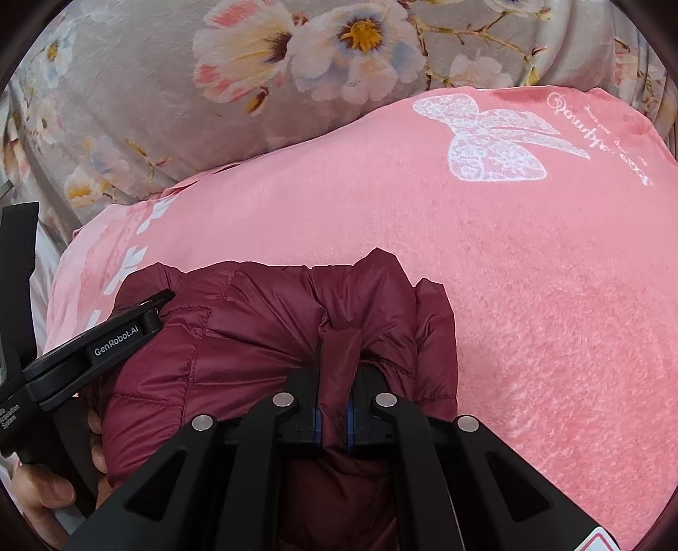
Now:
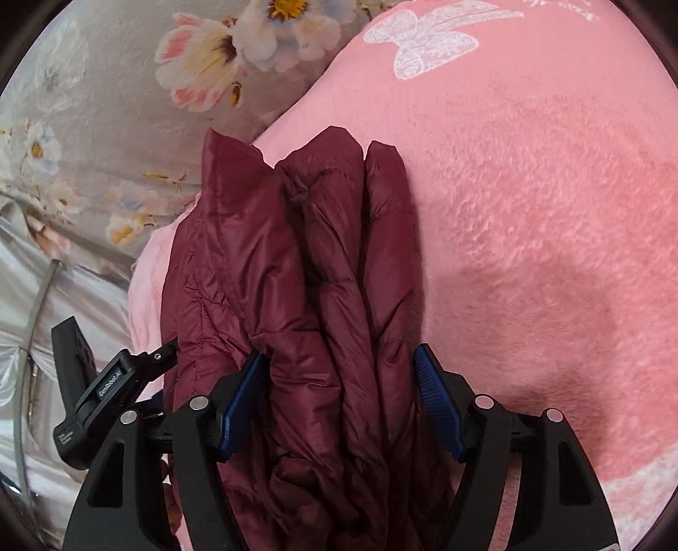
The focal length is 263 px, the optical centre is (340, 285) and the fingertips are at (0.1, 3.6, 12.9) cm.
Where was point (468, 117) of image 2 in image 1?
[532, 272]
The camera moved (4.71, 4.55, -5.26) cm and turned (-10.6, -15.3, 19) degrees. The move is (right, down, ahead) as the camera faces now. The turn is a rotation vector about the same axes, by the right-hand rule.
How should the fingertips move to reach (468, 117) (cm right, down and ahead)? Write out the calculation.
In image 1: (532, 272)
Lens distortion: too large to triangulate
Depth: about 14.2 cm
Right of the camera: about 9.0 cm
Down from the camera: about -11.9 cm
Offset = (right, down, depth) - fingertips = (9.0, -11.9, 14.2) - (0.1, 3.6, 12.9) = (8.9, -15.5, 1.3) cm
Would the fingertips close on that exact spot? no
